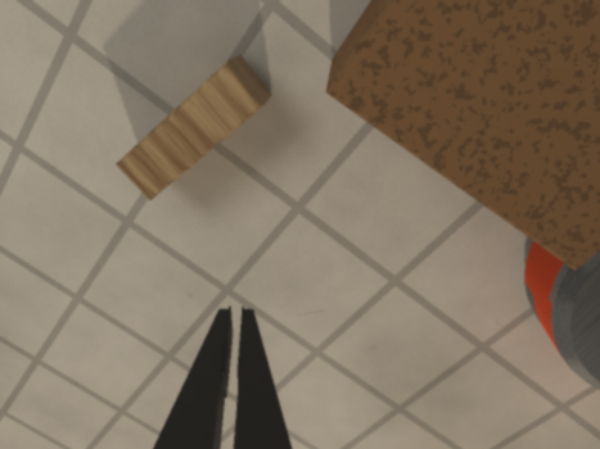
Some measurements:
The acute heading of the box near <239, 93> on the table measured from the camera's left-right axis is 38 deg.
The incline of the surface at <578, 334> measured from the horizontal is 0 deg.
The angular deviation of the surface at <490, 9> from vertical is 90 deg.
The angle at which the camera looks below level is 65 deg.
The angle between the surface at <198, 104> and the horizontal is 0 deg.
